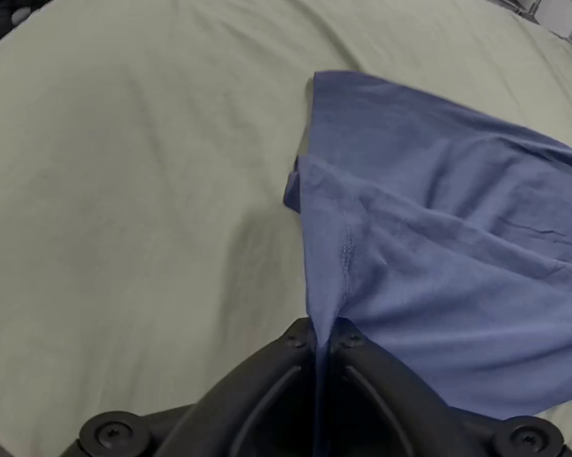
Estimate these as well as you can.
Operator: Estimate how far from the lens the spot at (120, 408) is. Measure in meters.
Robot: roughly 0.153 m
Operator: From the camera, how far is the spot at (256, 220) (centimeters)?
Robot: roughly 21.4 cm
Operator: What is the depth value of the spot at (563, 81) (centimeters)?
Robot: roughly 37.7 cm
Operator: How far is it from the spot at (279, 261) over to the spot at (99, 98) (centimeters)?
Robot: roughly 27.5 cm
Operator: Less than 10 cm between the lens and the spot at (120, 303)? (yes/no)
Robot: no
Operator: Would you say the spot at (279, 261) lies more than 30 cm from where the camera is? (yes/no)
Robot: no
